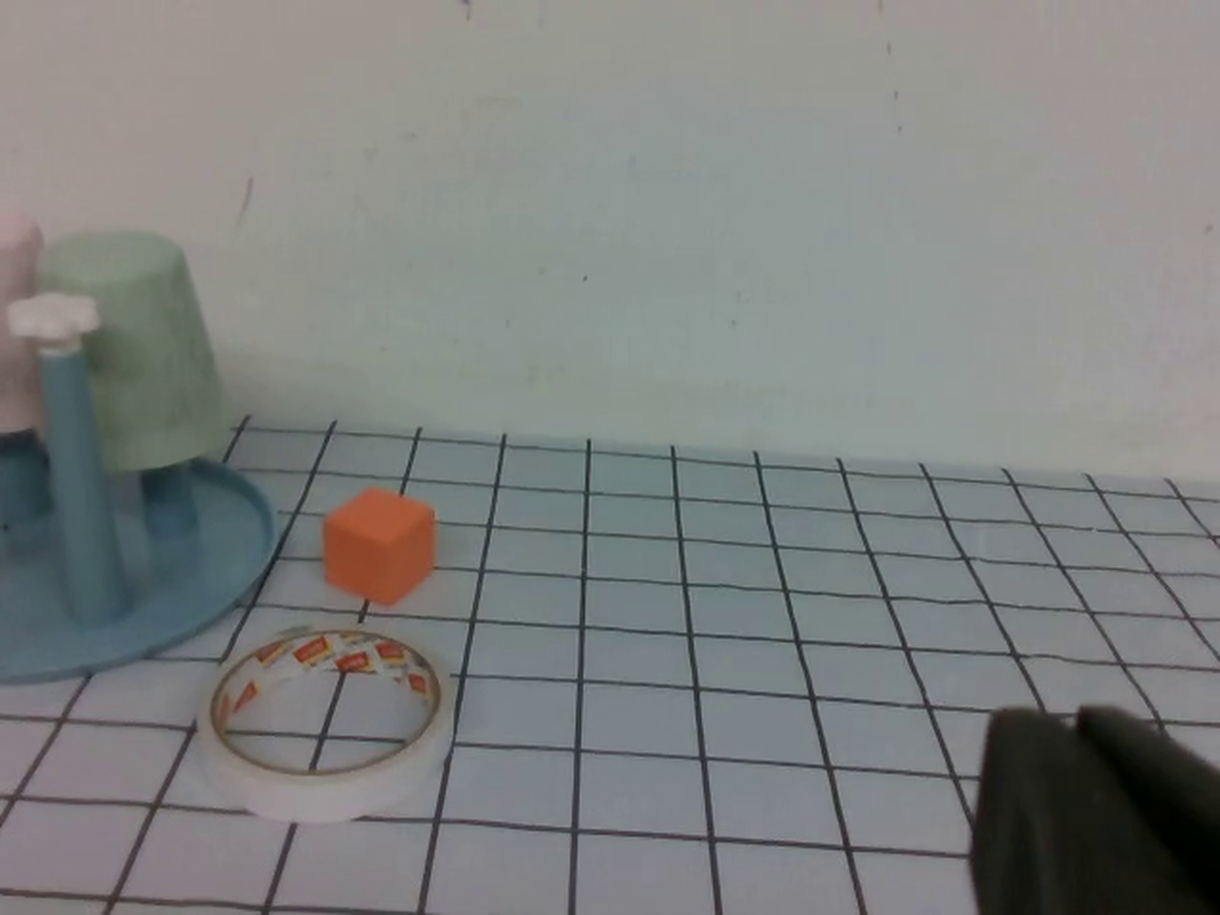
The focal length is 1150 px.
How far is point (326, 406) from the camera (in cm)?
56.4
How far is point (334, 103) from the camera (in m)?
0.500
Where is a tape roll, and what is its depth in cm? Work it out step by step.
Position in the image: (294, 795)
Endpoints: (197, 724), (452, 724)
Apparent size = 452 − 197 = 255 px
Actual size ≈ 8.0 cm
Distance = focal length × actual size ÷ apparent size = 1150 × 8.0 ÷ 255 = 36.1 cm
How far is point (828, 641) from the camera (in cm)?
45.3
